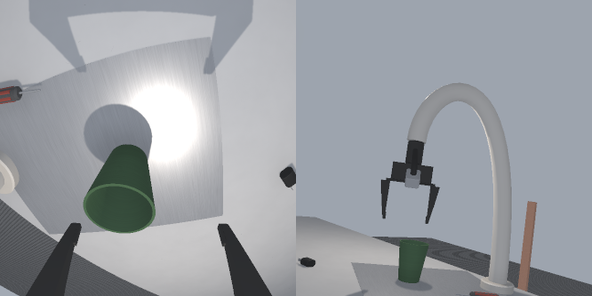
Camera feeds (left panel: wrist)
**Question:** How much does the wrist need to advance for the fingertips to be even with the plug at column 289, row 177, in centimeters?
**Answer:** 12.8

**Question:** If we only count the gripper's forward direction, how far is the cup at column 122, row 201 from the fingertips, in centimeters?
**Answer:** 10.1

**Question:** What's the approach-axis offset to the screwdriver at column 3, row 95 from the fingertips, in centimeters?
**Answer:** 13.4

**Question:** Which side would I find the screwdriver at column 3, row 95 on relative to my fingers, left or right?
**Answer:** left

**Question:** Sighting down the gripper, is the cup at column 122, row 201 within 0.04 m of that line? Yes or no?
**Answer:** no

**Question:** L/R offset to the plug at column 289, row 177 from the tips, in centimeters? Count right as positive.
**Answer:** 22.1

